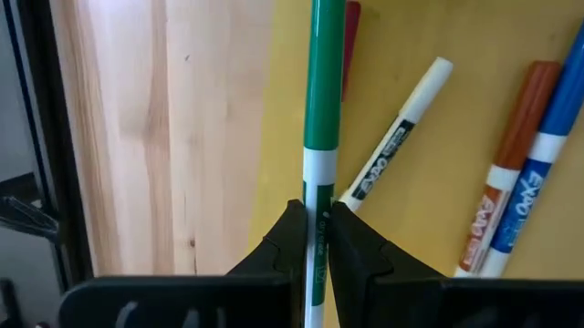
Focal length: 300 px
Depth of the point at (422, 107) from the viewer? [millimeters]
about 135 millimeters
From where this photo was taken, how far away is the green marker at (323, 91)? [millimeters]
about 84 millimeters
Determine the distance from the green marker at (323, 91) to the point at (554, 57). [millimeters]
about 110 millimeters
So how far away from us is the point at (88, 113) in this picture? [millimeters]
about 219 millimeters
